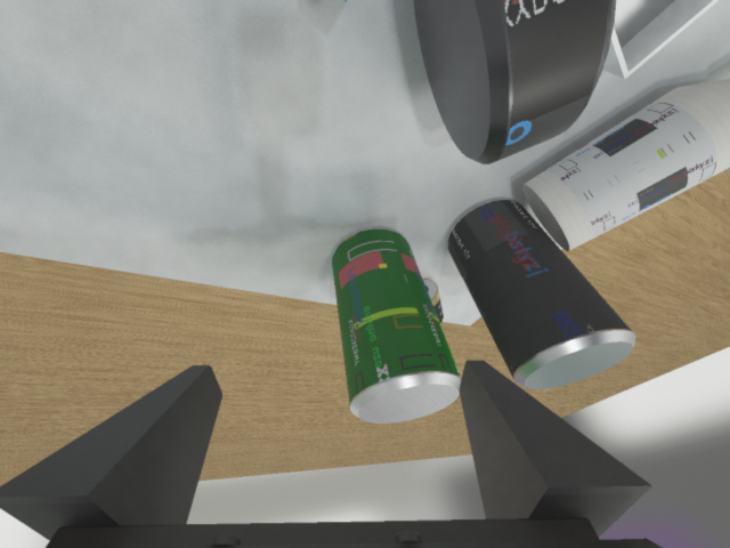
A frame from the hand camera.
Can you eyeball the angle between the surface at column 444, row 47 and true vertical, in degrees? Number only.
0
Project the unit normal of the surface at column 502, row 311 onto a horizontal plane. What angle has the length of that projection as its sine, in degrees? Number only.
90
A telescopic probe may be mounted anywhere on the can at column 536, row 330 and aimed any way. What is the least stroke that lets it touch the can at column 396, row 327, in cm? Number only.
3.1
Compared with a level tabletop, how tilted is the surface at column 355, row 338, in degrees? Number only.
90
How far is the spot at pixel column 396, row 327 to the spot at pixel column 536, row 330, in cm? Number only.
7.5
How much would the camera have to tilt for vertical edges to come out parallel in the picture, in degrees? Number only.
41
